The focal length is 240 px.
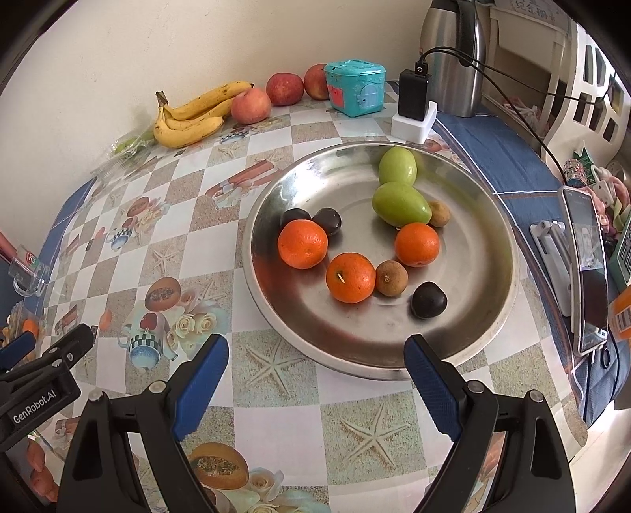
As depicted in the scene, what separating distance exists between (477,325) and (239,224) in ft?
0.774

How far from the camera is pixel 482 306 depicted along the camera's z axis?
15.3cm

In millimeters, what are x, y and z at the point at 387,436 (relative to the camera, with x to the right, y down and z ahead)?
(49, 111, 130)

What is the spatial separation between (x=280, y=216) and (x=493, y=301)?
196 millimetres

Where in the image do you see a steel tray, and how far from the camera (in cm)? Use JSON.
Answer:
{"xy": [465, 336], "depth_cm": 14.0}

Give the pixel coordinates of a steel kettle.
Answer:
[454, 59]

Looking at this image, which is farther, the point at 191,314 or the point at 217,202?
the point at 217,202

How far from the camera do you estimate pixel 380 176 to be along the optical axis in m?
0.220

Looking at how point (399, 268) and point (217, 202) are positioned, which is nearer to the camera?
point (399, 268)

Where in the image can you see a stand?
[556, 270]

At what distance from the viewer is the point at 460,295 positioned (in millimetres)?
170

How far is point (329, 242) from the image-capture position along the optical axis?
0.700ft

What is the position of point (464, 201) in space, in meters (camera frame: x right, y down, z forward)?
(0.149, -0.070, 0.199)

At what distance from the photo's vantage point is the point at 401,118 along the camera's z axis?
262 mm

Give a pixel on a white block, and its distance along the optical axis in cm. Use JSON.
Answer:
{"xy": [412, 129], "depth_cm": 26.0}

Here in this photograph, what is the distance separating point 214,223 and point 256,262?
10.6 centimetres

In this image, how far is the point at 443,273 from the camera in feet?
0.598

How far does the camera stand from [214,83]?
14.75 inches

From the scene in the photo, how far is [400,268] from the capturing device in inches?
6.54

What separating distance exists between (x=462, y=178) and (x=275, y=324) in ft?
0.717

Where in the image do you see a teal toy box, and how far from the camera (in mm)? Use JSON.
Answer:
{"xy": [355, 87], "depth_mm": 272}

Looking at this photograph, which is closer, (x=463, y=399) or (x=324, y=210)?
(x=463, y=399)
